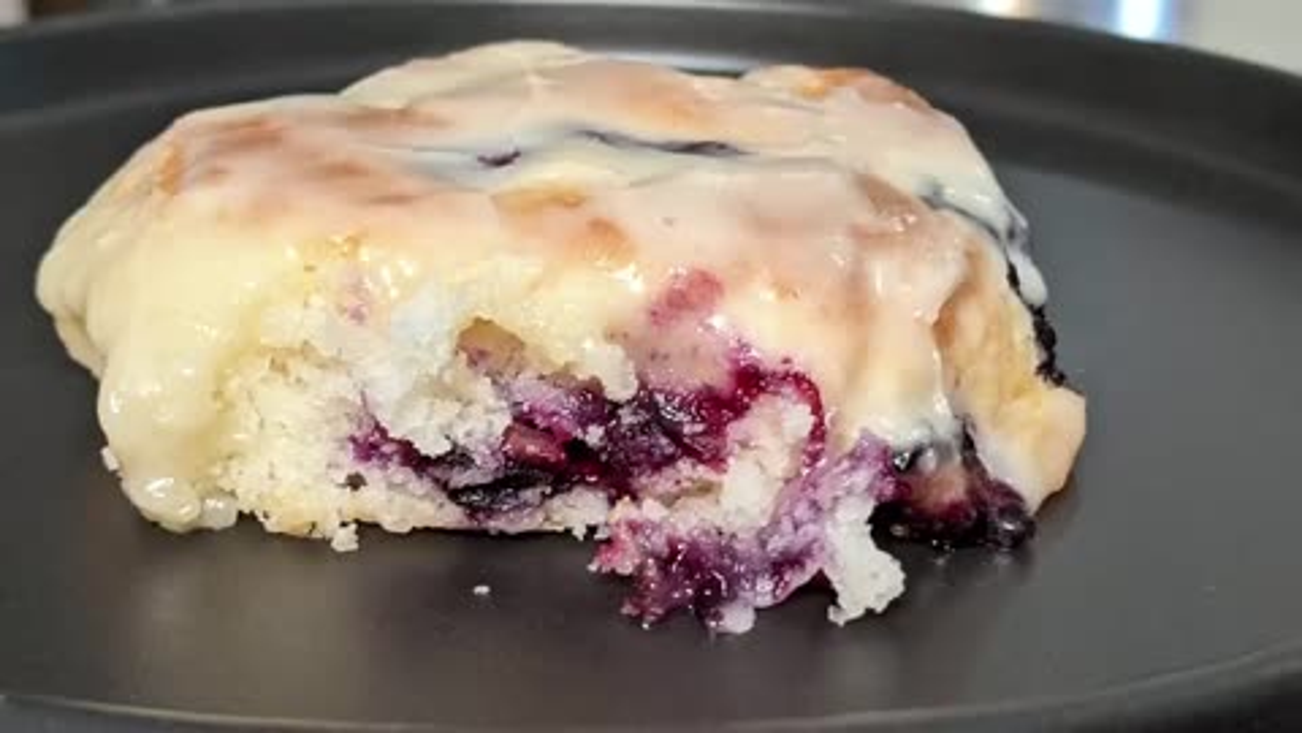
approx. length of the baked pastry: 8.8 centimeters
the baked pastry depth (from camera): 26.5 centimeters
